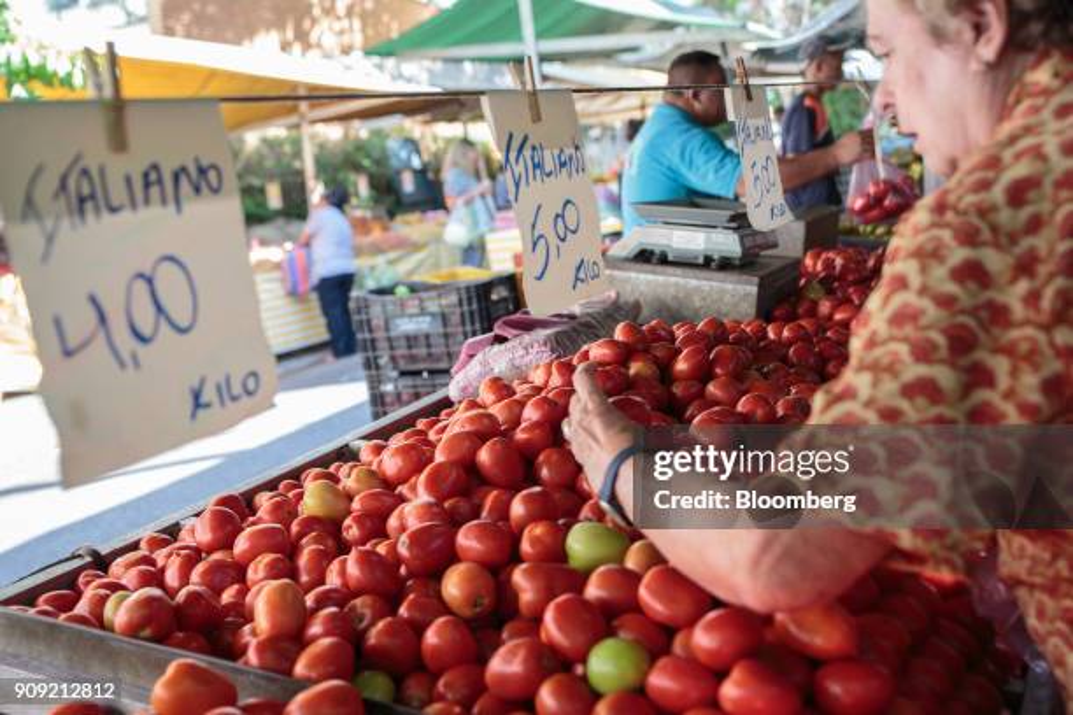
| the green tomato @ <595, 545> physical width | 5.4 centimetres |
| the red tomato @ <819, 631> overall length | 6.4 centimetres |
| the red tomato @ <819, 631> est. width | 4.2 centimetres |
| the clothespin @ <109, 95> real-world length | 8.2 centimetres |
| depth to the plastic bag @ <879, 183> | 286.8 centimetres |
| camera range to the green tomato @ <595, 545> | 126.1 centimetres |
